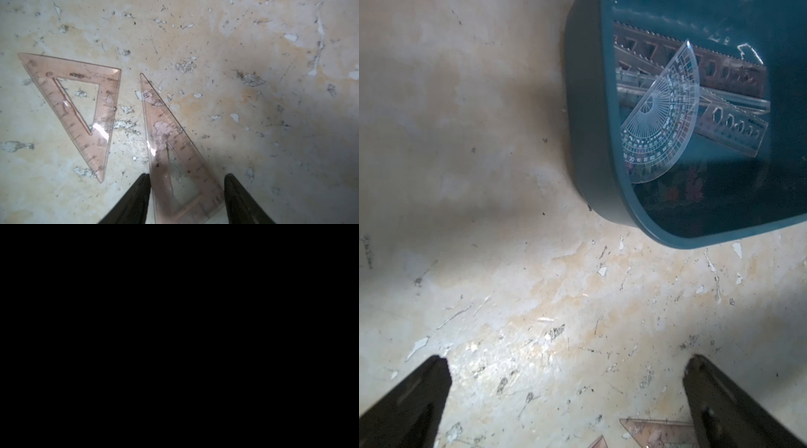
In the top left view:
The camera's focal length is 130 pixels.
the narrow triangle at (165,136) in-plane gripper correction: left 0.7in and up 0.9in
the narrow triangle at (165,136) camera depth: 4.0in
